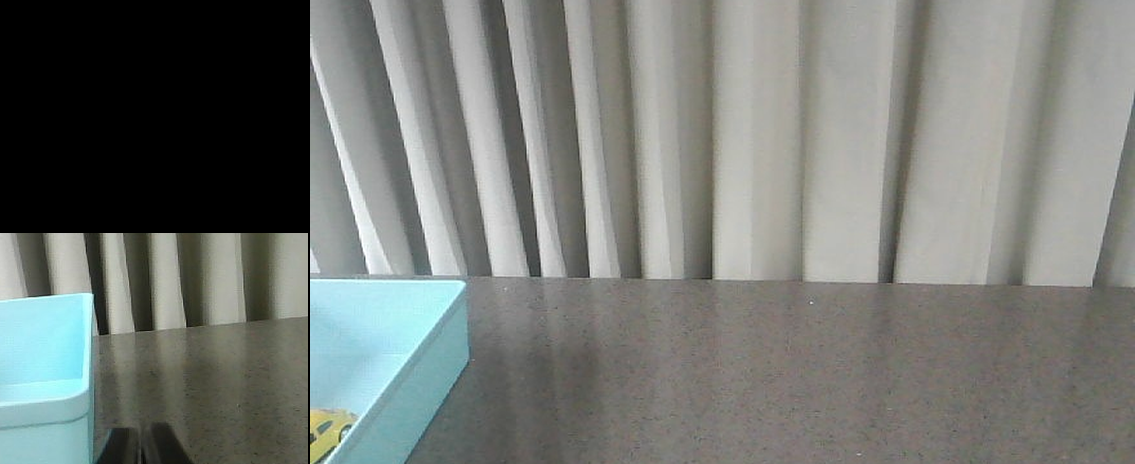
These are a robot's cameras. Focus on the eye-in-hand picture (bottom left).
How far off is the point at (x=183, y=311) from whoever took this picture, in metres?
0.806 metres.
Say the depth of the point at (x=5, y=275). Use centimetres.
74.7 centimetres.
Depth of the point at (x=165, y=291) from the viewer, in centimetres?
77.6 centimetres.
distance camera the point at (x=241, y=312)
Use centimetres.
79.6 centimetres.
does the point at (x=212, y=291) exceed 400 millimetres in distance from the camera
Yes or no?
Yes.
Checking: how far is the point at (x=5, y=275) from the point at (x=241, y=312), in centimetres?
35.4 centimetres.
